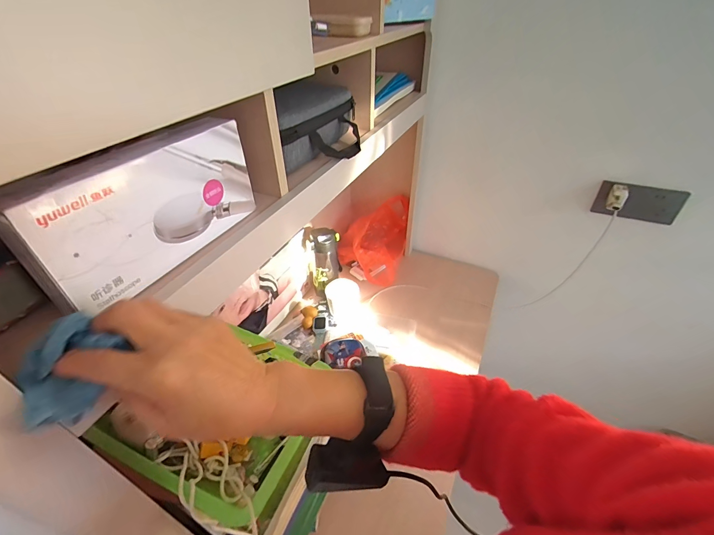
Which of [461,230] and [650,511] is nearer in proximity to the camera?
[650,511]

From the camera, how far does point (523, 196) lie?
0.974 metres

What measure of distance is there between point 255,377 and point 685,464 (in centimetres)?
26.1

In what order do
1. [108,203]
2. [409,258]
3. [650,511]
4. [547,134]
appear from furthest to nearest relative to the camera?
1. [409,258]
2. [547,134]
3. [108,203]
4. [650,511]

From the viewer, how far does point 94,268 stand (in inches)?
10.16

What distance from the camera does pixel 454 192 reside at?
123.9 cm

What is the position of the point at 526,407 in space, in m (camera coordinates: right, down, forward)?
(0.147, 0.122, 0.293)

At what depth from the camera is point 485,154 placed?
40.91 inches

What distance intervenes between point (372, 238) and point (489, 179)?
16.49 inches

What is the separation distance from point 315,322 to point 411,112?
60.6 centimetres

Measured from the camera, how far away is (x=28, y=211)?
0.697 feet

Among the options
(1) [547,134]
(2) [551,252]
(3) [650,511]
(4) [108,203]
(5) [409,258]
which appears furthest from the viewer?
(5) [409,258]

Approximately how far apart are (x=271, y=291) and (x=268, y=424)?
625 mm

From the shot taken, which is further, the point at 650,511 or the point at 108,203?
the point at 108,203

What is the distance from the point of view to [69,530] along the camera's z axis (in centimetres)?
27.2

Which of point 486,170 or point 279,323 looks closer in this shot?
point 279,323

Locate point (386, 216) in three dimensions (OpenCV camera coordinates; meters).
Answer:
(0.098, -0.168, 1.108)

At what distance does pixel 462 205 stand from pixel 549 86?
1.847 feet

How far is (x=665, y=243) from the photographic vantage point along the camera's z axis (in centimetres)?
91.9

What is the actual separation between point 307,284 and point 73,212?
77.6 centimetres

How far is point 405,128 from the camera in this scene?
0.906 meters

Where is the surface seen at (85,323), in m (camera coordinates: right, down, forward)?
(-0.187, 0.039, 0.233)

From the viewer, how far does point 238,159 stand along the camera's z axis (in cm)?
36.1
